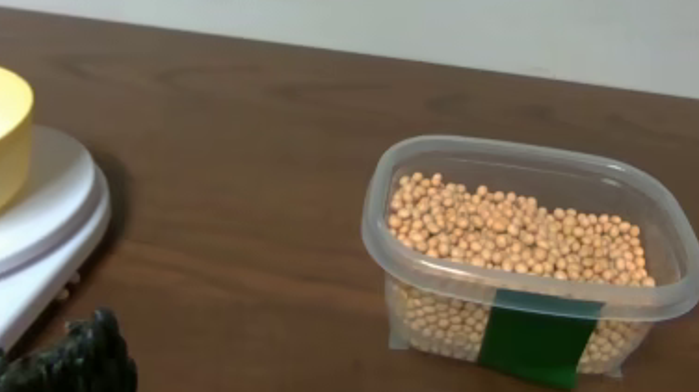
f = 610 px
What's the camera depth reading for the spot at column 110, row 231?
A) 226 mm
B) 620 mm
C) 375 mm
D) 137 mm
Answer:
C)
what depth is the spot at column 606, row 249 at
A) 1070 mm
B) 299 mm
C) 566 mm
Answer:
B)
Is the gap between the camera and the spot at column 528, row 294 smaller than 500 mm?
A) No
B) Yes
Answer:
B)
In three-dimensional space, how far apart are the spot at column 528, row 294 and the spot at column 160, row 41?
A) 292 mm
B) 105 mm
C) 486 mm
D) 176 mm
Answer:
C)
